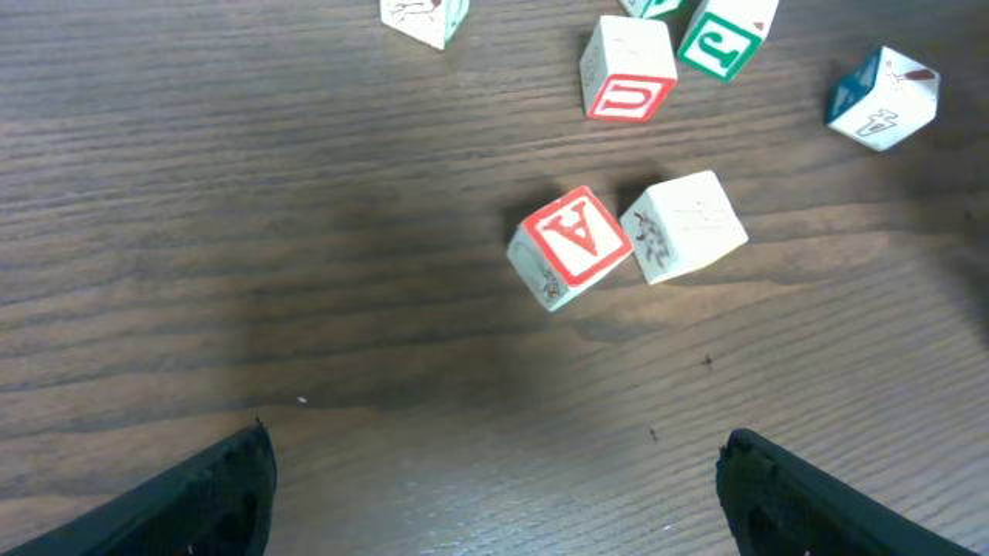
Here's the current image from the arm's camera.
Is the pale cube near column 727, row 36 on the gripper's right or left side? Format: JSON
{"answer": "right"}
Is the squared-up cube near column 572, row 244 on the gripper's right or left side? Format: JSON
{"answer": "right"}
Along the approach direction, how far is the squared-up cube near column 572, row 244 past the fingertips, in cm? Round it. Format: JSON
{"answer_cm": 9}
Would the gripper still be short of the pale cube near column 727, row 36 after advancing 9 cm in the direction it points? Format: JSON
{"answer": true}
